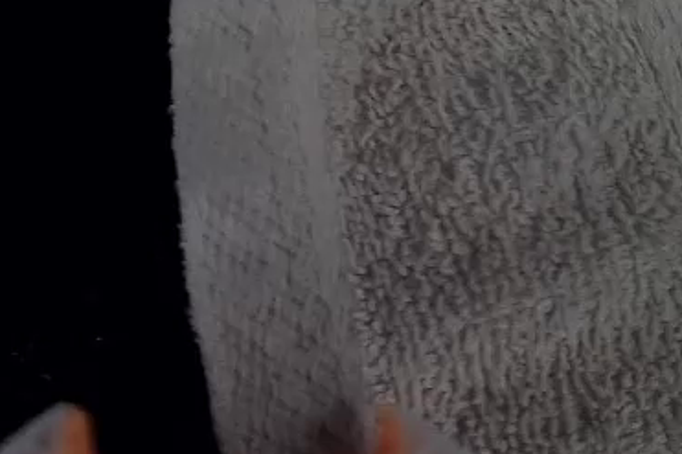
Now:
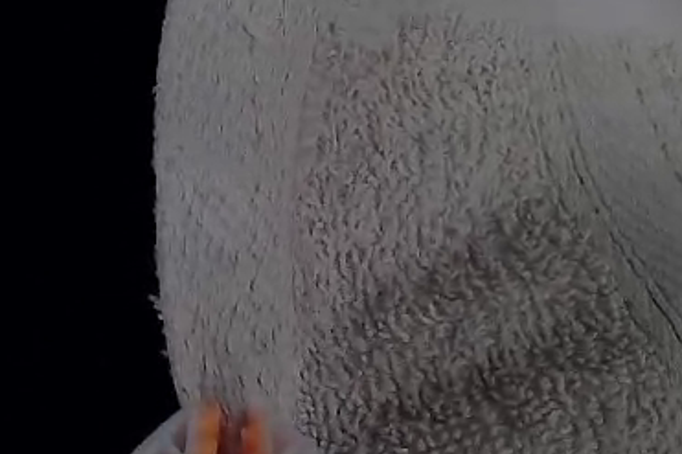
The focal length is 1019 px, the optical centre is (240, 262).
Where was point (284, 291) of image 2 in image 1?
moved
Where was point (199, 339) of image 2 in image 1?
moved
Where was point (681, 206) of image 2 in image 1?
out of view
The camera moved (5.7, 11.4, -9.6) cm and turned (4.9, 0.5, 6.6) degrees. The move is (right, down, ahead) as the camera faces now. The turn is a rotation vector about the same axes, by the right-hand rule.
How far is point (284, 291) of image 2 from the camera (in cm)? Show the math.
Match in image 1: it moved, so can't triangulate
Depth ≈ 15.2 cm
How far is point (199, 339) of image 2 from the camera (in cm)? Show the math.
Match in image 1: it moved, so can't triangulate
Depth ≈ 15.0 cm
